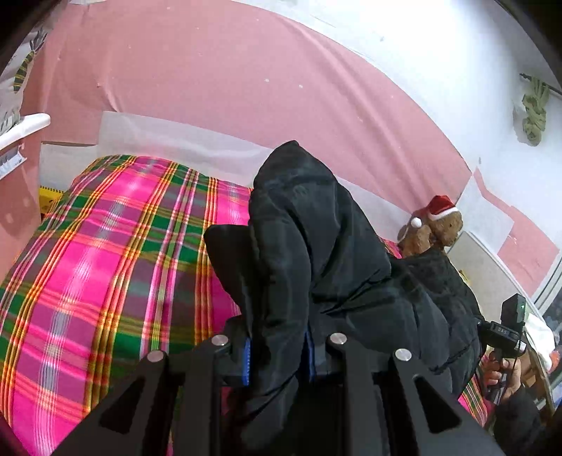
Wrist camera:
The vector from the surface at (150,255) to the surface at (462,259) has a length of sixty-six inches.
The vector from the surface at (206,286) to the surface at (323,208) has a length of eleven inches.
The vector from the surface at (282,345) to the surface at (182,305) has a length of eleven inches.
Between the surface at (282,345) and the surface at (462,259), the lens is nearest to the surface at (282,345).
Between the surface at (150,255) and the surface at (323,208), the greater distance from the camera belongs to the surface at (150,255).
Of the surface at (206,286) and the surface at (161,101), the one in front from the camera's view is the surface at (206,286).
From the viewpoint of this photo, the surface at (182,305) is twelve inches away.
